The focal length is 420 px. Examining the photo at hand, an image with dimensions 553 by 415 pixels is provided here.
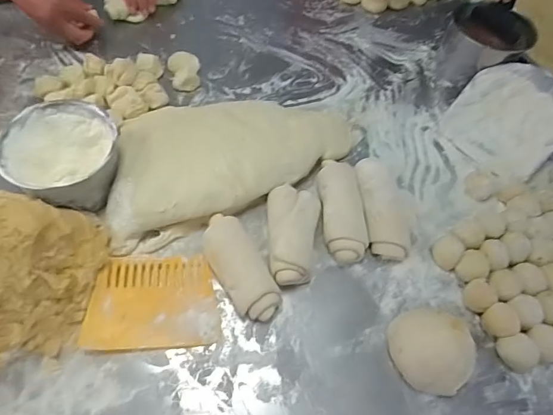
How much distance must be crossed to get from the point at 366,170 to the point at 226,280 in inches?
11.05

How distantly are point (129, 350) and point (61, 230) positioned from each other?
0.17 metres

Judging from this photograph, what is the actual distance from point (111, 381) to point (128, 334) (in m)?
0.06

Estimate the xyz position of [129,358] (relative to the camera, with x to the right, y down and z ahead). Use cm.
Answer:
(-18.1, 18.6, 51.5)

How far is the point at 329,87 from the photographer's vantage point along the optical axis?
796mm

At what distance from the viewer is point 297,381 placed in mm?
521

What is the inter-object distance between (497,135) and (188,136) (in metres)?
0.53

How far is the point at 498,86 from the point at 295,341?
1.891 feet

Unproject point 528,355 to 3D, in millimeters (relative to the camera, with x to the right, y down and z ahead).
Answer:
(328, 193, 545)

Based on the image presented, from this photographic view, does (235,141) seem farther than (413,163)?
No

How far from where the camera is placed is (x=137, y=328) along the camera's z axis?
53.1cm

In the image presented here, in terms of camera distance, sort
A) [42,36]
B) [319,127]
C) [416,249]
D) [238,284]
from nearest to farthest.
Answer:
[238,284] → [416,249] → [319,127] → [42,36]

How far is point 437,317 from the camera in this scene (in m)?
0.53

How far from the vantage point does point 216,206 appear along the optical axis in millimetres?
599

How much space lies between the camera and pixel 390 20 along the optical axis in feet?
3.06

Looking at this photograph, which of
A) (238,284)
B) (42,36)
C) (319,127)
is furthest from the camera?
(42,36)

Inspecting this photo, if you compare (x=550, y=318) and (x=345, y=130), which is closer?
(x=550, y=318)

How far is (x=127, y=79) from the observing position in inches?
28.49

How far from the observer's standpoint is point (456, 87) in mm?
829

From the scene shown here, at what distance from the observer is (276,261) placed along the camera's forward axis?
56.6 centimetres

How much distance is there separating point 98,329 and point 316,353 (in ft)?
0.91

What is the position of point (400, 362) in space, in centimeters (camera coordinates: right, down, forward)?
(15.5, 19.3, 52.3)

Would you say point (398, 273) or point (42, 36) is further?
point (42, 36)
